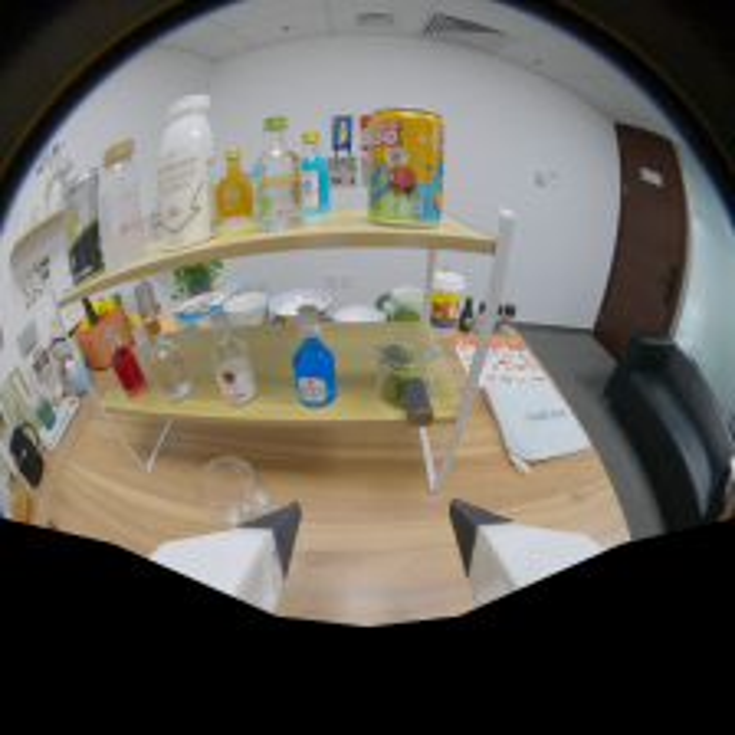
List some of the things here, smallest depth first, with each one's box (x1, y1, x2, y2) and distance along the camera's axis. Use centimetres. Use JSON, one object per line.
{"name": "clear glass bottle", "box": [253, 115, 305, 233], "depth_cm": 15.9}
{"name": "yellow beverage can", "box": [368, 108, 443, 226], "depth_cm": 16.0}
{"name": "blue liquid bottle", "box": [302, 131, 331, 213], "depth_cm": 25.2}
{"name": "clear glass bottle", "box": [210, 328, 256, 407], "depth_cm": 25.2}
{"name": "blue liquid bottle", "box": [292, 305, 338, 407], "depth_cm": 25.2}
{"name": "amber liquid bottle", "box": [213, 151, 253, 223], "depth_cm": 25.6}
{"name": "glass pot with handle", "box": [374, 335, 443, 427], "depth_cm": 25.6}
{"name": "clear glass bottle", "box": [148, 322, 194, 404], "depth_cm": 25.7}
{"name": "clear drinking glass", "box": [197, 456, 272, 528], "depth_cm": 28.2}
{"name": "two-tier wooden shelf rack", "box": [56, 210, 515, 492], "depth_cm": 36.9}
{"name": "white cloth bag", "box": [482, 381, 591, 463], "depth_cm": 43.8}
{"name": "clear glass bottle", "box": [135, 279, 161, 338], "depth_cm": 60.3}

